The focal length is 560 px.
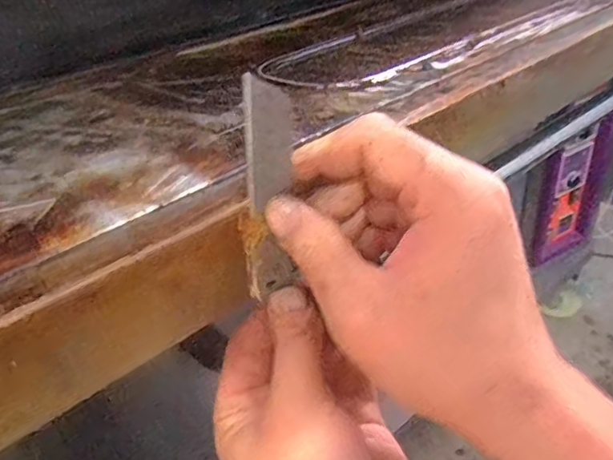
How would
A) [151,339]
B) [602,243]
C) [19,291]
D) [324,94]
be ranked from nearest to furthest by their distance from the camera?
[19,291] < [151,339] < [324,94] < [602,243]

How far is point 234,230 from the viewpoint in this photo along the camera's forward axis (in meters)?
0.23

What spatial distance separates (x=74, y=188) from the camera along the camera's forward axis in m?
0.26

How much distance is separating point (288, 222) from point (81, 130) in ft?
0.55

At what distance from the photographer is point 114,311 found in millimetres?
206

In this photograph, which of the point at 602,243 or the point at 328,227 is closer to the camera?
the point at 328,227

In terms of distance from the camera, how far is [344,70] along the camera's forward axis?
0.39 m

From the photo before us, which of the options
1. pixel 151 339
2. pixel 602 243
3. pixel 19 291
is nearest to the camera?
pixel 19 291

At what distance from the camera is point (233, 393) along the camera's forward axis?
26.9 centimetres

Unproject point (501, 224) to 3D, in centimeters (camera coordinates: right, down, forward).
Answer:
(6.8, -0.2, 19.6)

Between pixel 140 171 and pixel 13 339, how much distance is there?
0.11m

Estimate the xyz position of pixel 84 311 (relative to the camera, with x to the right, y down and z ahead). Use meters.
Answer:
(-0.078, 0.029, 0.198)

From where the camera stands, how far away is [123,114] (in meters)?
0.35

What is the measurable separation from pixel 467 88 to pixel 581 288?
1.19m

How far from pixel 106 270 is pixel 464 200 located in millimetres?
129

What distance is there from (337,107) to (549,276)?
1152 mm

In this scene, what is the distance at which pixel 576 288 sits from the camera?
4.396 ft

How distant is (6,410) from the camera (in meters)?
0.19

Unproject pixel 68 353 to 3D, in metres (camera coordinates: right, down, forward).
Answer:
(-0.085, 0.044, 0.200)

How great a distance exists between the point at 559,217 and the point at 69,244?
1.16 metres

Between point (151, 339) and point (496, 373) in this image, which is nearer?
point (496, 373)

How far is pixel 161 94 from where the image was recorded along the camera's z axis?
38.0 centimetres
